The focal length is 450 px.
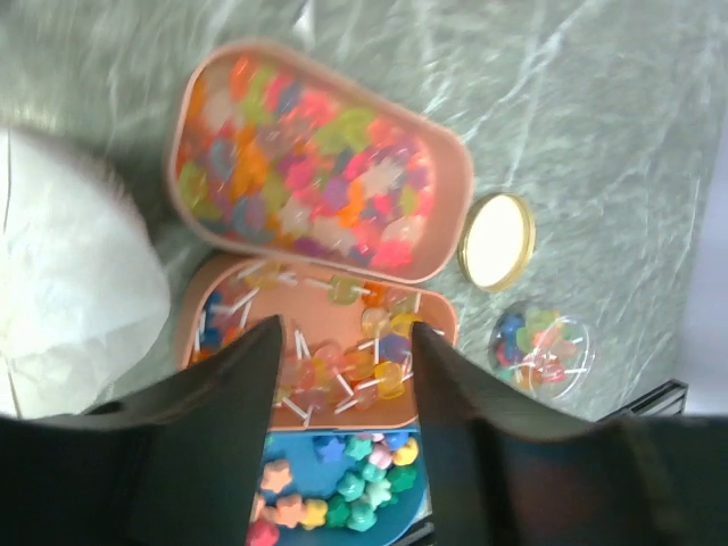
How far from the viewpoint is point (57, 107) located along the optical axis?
0.208 m

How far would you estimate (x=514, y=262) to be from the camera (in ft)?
1.345

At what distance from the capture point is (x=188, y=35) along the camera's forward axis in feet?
0.753

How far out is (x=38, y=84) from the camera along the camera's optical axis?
0.202 metres

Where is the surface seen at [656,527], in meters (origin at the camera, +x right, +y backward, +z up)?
(0.021, -0.031, -0.018)

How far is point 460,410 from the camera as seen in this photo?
7.7 centimetres

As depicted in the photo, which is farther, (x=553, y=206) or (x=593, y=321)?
(x=593, y=321)

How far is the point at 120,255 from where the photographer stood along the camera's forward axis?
138 millimetres

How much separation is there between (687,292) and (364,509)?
0.583 meters

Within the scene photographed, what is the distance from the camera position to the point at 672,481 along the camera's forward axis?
0.031 meters

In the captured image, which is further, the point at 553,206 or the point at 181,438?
the point at 553,206

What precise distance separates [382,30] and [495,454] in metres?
0.296

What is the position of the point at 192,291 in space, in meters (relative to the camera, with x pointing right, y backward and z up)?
(-0.092, -0.240, -0.009)

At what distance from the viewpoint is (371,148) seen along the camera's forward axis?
0.929 feet

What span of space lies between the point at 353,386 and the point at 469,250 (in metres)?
0.148

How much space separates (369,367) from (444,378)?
236mm

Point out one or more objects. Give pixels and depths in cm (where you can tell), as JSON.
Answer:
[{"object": "white paper cup", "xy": [63, 296], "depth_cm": 13.1}, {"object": "blue tray", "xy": [305, 463], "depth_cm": 32.8}, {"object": "orange tray", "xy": [342, 342], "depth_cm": 32.1}, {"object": "pink tray", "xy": [320, 159], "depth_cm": 26.4}, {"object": "small clear jar", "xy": [540, 345]}]
